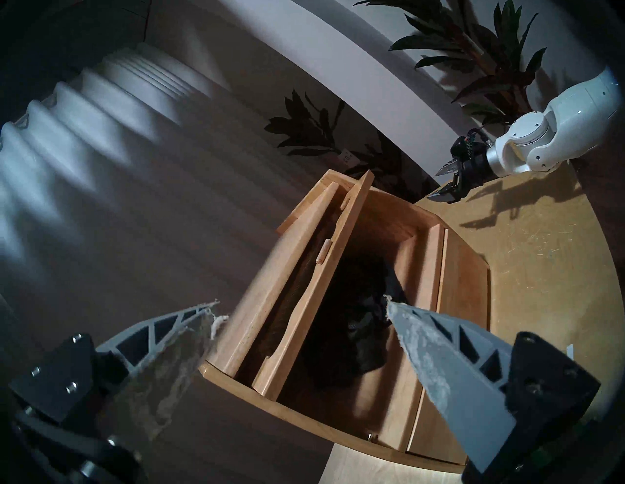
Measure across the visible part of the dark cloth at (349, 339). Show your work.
Actual span ~ 25.4 cm
Edges: (332, 386), (381, 257)
Span in pixels = sqrt((381 - 332)**2 + (386 - 257)**2) = 138 px
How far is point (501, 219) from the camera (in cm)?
50.8
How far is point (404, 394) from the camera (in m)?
0.278
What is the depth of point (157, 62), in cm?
147.1
